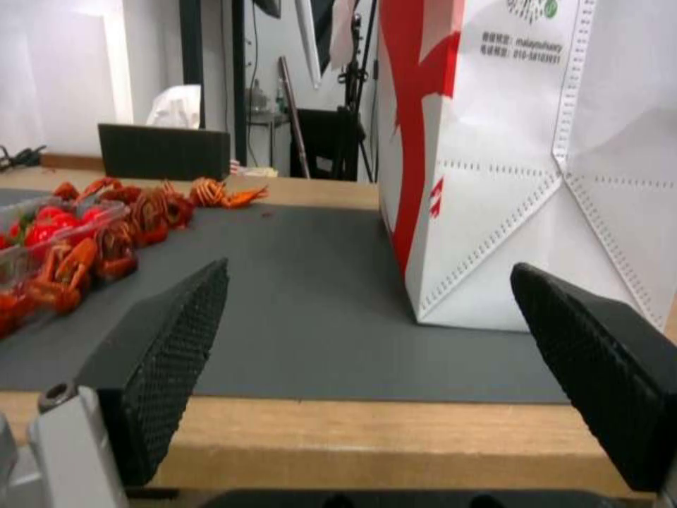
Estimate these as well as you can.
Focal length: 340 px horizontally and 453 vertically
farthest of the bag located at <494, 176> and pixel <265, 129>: Pixel <265, 129>.
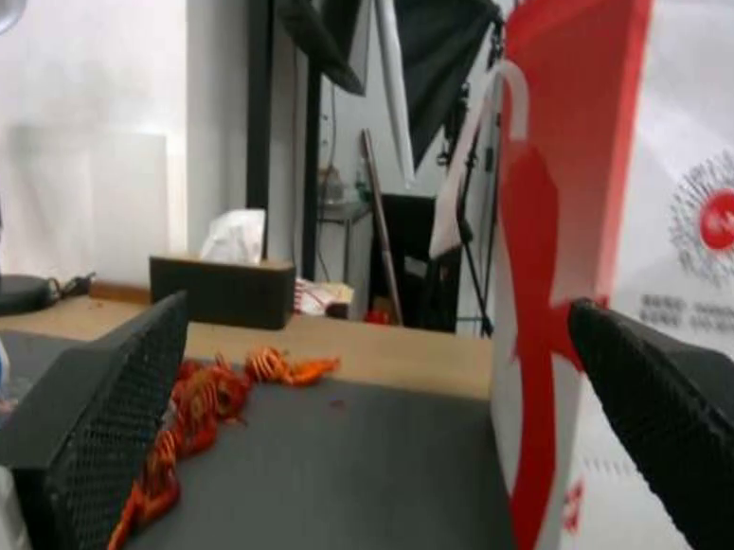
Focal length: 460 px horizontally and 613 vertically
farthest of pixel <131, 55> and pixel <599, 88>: Pixel <131, 55>.
